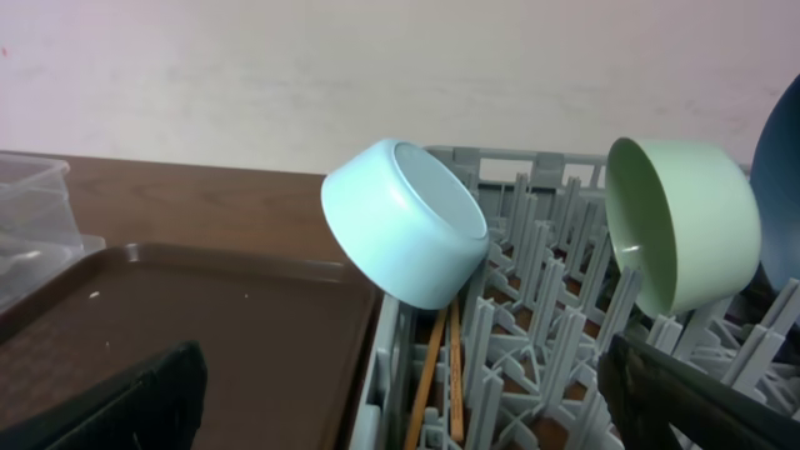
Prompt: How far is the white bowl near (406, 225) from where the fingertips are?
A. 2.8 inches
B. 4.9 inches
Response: B.

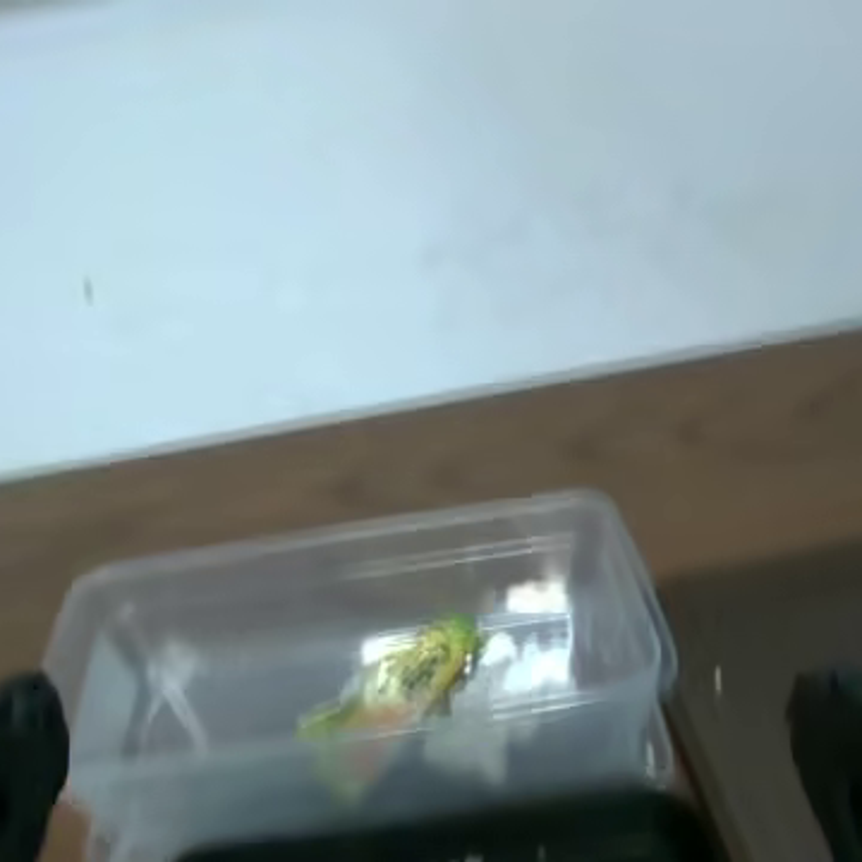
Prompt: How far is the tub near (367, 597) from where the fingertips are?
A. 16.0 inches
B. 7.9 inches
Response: A.

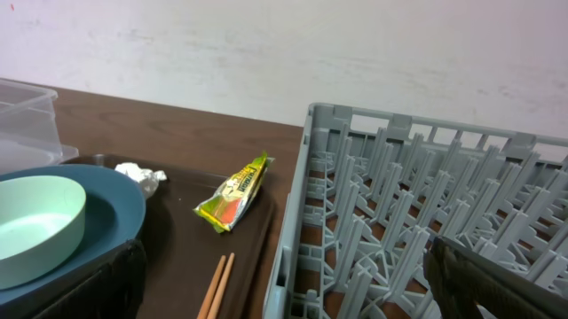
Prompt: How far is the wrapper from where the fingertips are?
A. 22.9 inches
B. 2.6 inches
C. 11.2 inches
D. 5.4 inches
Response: C.

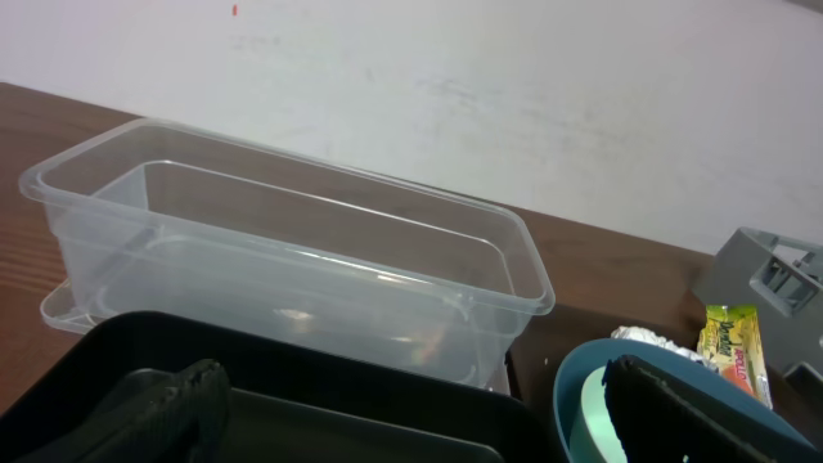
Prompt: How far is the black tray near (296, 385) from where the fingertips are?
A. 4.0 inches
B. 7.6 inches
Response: B.

